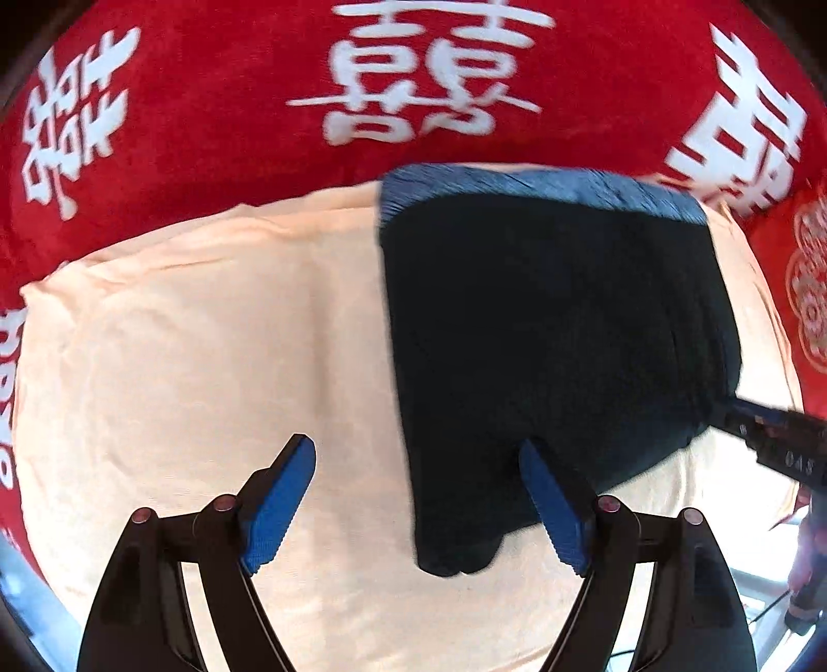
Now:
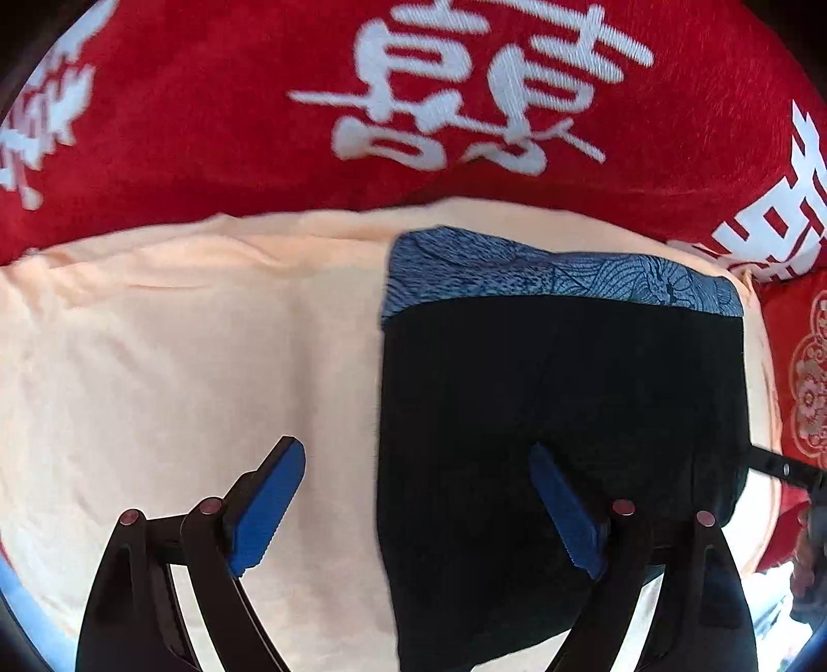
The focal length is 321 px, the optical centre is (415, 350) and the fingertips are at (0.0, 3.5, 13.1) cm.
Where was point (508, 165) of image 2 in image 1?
[463, 130]
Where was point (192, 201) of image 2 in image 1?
[215, 195]
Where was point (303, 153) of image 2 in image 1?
[303, 144]
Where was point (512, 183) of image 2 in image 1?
[472, 145]
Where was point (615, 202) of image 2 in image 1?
[566, 148]
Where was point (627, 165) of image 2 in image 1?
[560, 111]
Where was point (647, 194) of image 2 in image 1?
[587, 132]
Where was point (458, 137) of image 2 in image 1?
[417, 112]
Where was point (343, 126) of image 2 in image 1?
[332, 119]
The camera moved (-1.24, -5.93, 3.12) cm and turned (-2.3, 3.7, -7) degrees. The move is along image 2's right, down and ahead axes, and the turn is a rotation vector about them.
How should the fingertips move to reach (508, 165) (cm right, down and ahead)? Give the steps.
Same point in image 1: (463, 130)
Lens distortion: too large to triangulate
Depth by eye ≈ 16.6 cm
Right of the camera ≈ 5.7 cm
Down from the camera ≈ -11.3 cm
Offset = (right, down, depth) - fingertips = (5.7, -11.3, 16.6) - (0.0, 3.5, 13.1) = (5.7, -14.8, 3.5) cm
If I closed now, would that point be between the fingertips? no
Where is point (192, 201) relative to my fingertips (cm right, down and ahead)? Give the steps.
Same point in image 1: (215, 195)
Lens distortion: too large to triangulate
Depth by eye ≈ 16.7 cm
Right of the camera ≈ -15.7 cm
Down from the camera ≈ -10.5 cm
Offset = (right, down, depth) - fingertips = (-15.7, -10.5, 16.7) - (0.0, 3.5, 13.1) = (-15.7, -14.0, 3.6) cm
If I closed now, would that point be between the fingertips? no
